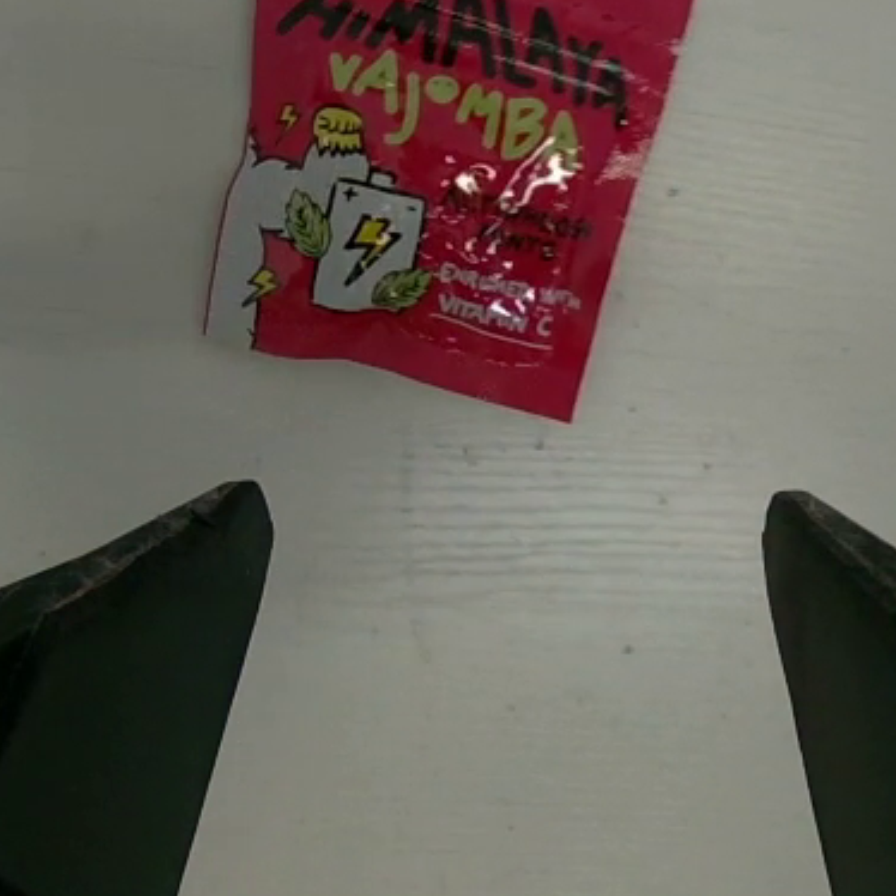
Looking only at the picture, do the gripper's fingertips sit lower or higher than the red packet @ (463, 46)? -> Lower
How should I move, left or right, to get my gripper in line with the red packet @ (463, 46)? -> Left
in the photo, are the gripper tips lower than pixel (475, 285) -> Yes
